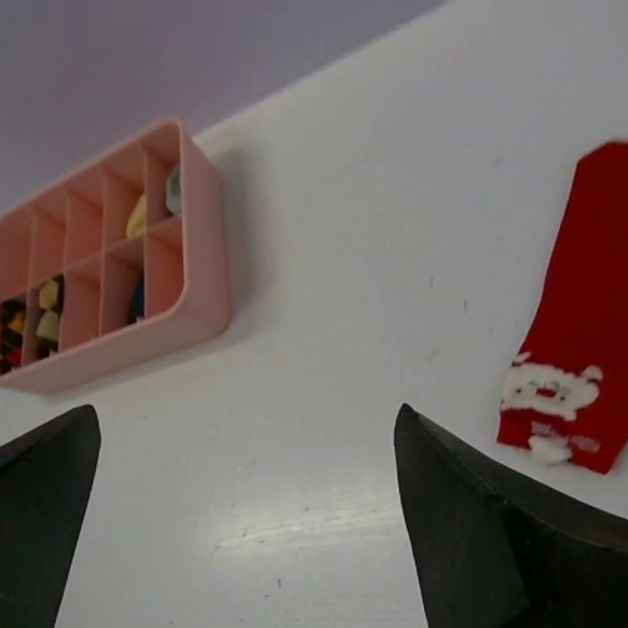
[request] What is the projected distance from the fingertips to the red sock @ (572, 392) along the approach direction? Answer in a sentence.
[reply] Ignoring sideways offset, the red sock @ (572, 392) is ahead of the fingertips along the gripper's axis by 15.2 cm.
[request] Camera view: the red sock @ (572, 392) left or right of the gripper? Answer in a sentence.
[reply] From the hand's current position, the red sock @ (572, 392) is to the right.
